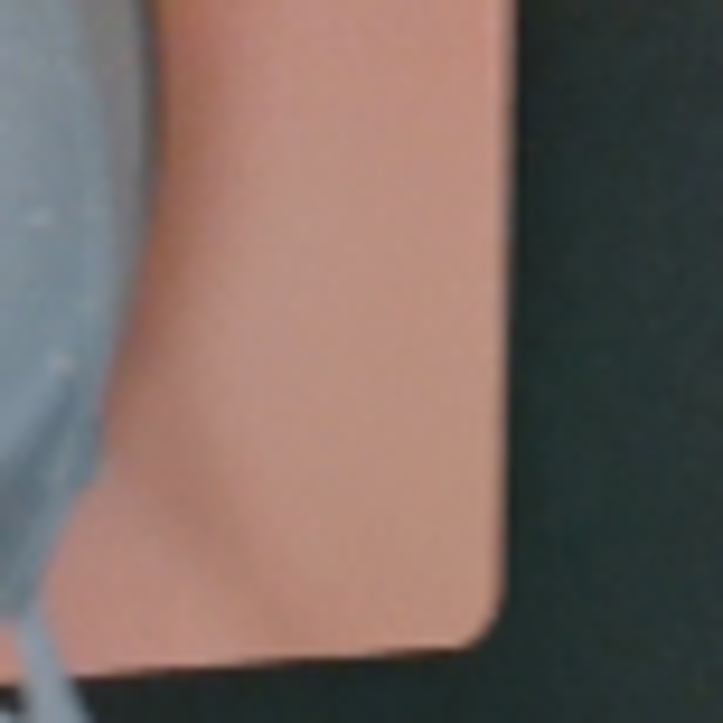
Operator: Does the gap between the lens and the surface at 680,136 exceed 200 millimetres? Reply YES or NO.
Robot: YES
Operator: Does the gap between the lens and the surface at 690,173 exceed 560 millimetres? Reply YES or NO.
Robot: NO
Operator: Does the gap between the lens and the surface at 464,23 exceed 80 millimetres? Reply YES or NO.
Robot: YES
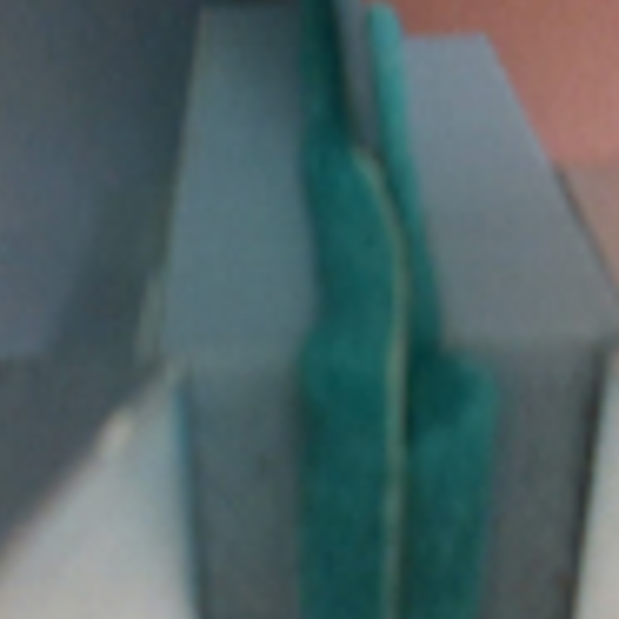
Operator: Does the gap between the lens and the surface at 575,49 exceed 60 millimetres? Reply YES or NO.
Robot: YES
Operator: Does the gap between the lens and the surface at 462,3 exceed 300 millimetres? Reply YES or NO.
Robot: NO
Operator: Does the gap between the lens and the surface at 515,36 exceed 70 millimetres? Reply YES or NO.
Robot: YES
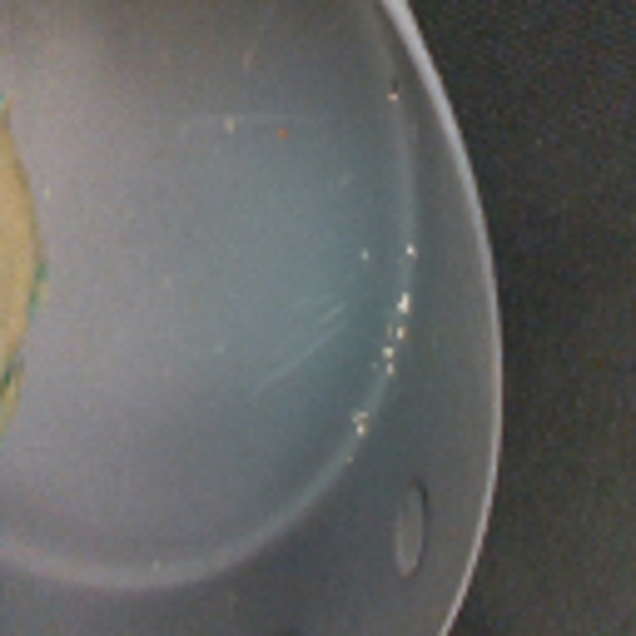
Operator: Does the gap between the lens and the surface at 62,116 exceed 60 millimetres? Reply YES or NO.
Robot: YES
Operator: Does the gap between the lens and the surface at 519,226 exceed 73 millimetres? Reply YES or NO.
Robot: YES
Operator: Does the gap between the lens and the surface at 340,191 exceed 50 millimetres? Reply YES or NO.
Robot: YES
